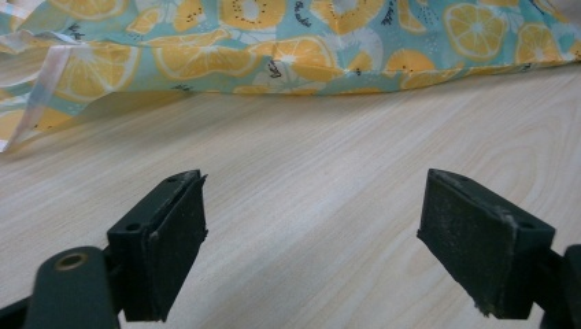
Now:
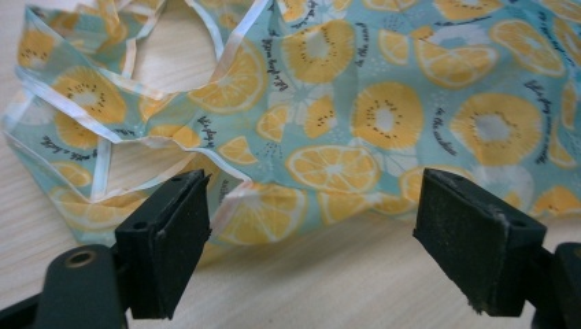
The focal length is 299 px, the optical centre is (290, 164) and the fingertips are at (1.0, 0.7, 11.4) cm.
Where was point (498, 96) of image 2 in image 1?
out of view
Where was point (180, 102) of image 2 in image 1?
[45, 10]
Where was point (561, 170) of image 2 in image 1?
[412, 35]
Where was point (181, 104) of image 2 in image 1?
[47, 13]
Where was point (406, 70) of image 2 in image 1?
out of view
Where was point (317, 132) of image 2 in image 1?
[185, 26]
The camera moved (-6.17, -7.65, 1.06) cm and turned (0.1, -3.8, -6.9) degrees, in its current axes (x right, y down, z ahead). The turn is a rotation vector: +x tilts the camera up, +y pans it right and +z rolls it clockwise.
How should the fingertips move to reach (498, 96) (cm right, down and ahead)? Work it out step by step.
Same point in image 1: out of view, so can't triangulate
Depth ≈ 20.2 cm
Right of the camera ≈ 14.2 cm
Down from the camera ≈ -4.7 cm
From the fingertips = (right, down, depth) − fingertips = (14.2, -4.7, 20.2) − (1.0, 0.7, 11.4) = (13.2, -5.4, 8.8) cm
Between the fingers? no
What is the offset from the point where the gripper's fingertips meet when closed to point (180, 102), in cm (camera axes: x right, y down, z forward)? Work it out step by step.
Same point in image 1: (45, 10)
Lens distortion: small
Without the rotation = (45, 10) rotated by (-0.1, 3.8, 6.9) degrees = (95, -8)
Disparity in y = -8 − 102 = -110 px
Pixels from centre = -8 − 164 = -172 px
Depth = (focal length × move down − pixels from centre × move ahead) ÷ disparity = (299 × (-7.65) − (-172) × 1.06) ÷ (-110) = (-2287.35 − (-182.32)) ÷ (-110) = -2105.03 ÷ (-110) = 19.1 cm
Right of the camera = (x − centre x) × depth ÷ focal length = (180 − 290) × 19.1 ÷ 299 = -7.0 cm
Down from the camera = (y − centre y) × depth ÷ focal length = (102 − 164) × 19.1 ÷ 299 = -4.0 cm
From the fingertips = (right, down, depth) − fingertips = (-7.0, -4.0, 19.1) − (1.0, 0.7, 11.4) = (-8.0, -4.7, 7.7) cm
Between the fingers? no
